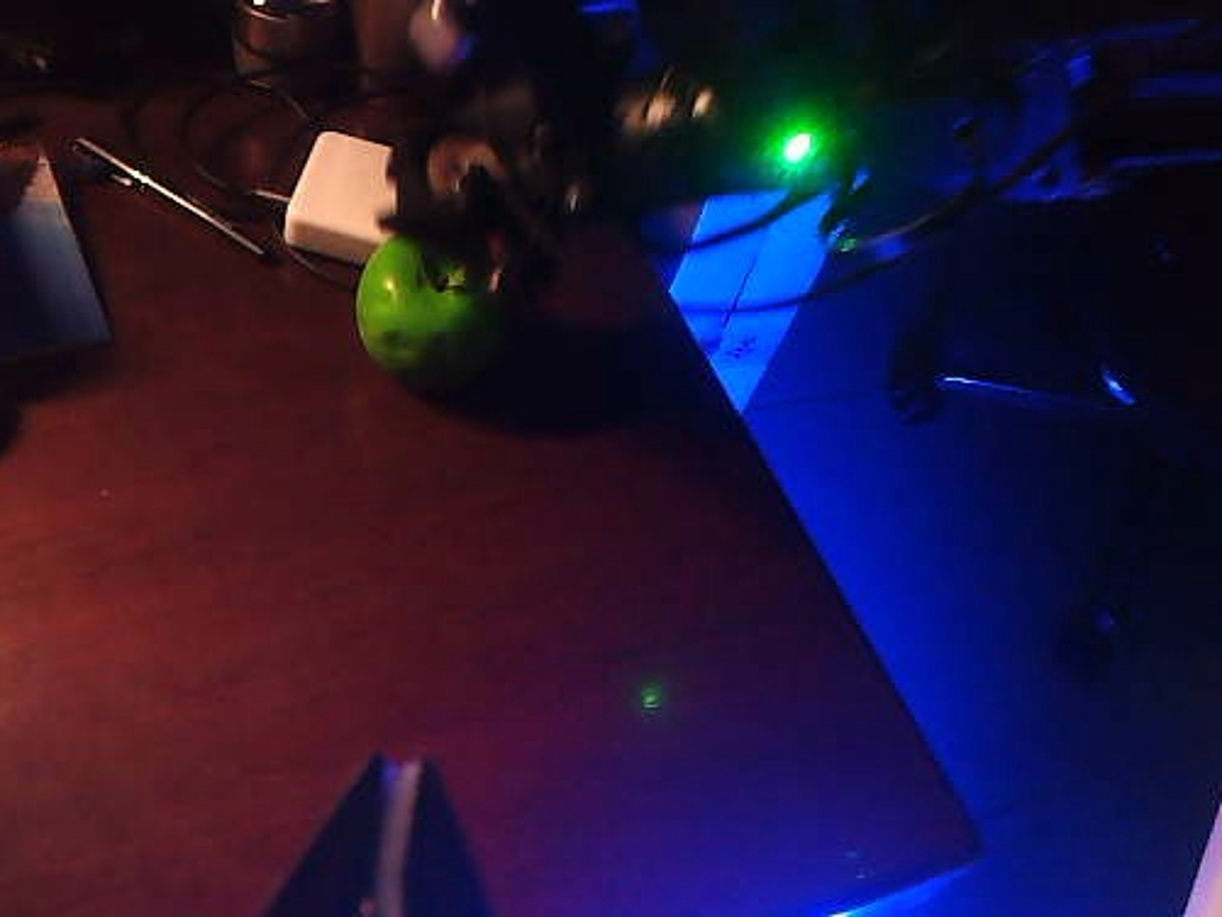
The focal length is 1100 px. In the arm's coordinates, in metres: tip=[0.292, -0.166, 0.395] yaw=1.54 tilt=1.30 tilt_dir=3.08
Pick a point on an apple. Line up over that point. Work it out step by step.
Apple: pixel (430, 315)
Going straight down, the gripper lands: below the picture
Offset right in the picture ~ -0.002 m
Offset up in the picture ~ 0.342 m
Picture right, in the arm's axes = (cos(yaw), sin(yaw)) = (cos(1.54), sin(1.54)) = (0.031, 1.000)
Picture up, in the arm's axes = (-sin(yaw), cos(yaw)) = (-1.000, 0.031)
Move = offset right * picture right + offset up * picture up = -0.002 * (0.031, 1.000) + 0.342 * (-1.000, 0.031) = (-0.342, 0.009) m
Goal = tip + move = (0.292, -0.166) + (-0.342, 0.009) = (-0.050, -0.157) m
Length of the move = sqrt((-0.342)**2 + 0.009**2) = 0.342 m
Lined up before the move (within 0.02 m)? 0.342 >= 0.02, so no
